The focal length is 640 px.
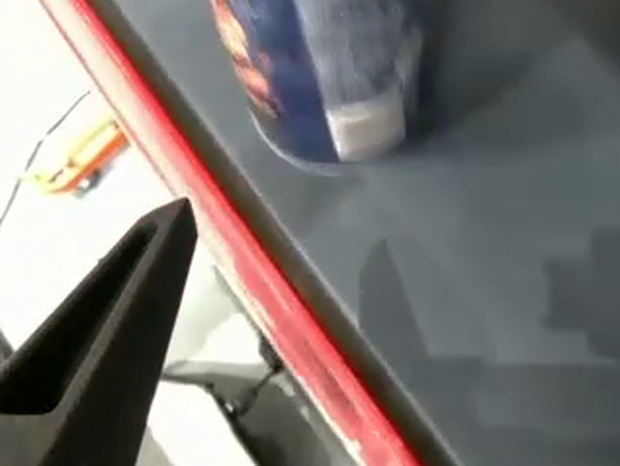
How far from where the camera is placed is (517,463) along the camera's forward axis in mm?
209

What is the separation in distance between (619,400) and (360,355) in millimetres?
92

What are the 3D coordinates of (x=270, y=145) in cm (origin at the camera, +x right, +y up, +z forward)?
(-1.5, 3.4, 25.8)

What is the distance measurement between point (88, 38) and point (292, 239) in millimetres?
125

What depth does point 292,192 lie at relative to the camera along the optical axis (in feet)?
0.823

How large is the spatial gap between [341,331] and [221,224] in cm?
6.1

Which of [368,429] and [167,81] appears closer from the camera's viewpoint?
[368,429]

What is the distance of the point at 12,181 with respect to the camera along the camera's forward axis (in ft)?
4.560

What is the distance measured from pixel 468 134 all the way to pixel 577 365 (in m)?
0.097

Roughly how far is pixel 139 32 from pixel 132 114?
0.038 metres

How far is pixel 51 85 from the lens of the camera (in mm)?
1437

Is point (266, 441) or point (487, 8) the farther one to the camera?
point (266, 441)

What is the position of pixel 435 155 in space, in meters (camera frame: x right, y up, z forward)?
(0.049, 0.030, 0.246)

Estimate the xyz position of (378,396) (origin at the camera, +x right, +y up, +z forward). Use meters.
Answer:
(0.025, -0.058, 0.225)

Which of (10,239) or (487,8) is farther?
(10,239)

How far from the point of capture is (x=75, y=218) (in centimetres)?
134.1

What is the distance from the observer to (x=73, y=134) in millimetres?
1377

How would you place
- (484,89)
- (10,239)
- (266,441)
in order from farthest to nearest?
(10,239) → (266,441) → (484,89)

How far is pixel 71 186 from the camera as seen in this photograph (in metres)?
1.357

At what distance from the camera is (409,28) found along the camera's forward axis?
0.202 m

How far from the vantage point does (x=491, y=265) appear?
23.0 centimetres

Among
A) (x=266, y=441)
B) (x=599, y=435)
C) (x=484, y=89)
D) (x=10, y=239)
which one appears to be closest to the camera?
(x=599, y=435)

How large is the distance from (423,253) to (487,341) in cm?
4.0
